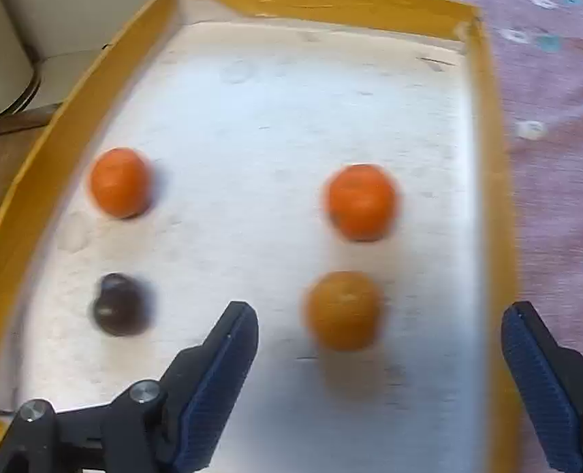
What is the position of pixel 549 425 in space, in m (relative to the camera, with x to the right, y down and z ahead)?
(0.052, 0.042, 0.070)

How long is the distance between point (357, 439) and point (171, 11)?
11.77 inches

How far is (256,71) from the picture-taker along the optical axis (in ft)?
0.86

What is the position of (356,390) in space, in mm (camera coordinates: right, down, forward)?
(25, 64, 164)

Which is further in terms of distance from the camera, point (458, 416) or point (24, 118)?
point (24, 118)

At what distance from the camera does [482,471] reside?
0.14 meters

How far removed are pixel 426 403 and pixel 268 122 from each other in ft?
0.57

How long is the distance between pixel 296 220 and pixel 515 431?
0.14 meters

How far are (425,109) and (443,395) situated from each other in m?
0.17

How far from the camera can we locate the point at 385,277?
18.8 centimetres

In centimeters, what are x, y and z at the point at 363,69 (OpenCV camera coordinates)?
(4.5, -11.0, 25.8)

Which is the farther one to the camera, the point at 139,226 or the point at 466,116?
the point at 466,116

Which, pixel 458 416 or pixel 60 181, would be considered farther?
pixel 60 181

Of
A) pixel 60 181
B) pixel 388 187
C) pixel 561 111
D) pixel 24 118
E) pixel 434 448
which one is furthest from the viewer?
pixel 24 118

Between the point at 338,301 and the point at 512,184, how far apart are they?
0.419 feet

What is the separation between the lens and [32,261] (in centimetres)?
19.3

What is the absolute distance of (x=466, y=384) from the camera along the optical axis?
0.524 feet

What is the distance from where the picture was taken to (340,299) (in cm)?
15.6

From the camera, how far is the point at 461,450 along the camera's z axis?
0.15 metres

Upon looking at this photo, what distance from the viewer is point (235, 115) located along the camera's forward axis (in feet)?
0.80

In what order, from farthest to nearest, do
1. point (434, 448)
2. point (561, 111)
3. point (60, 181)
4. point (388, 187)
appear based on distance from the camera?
point (561, 111), point (60, 181), point (388, 187), point (434, 448)

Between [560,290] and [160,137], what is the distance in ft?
0.77

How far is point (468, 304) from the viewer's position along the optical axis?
0.18 m
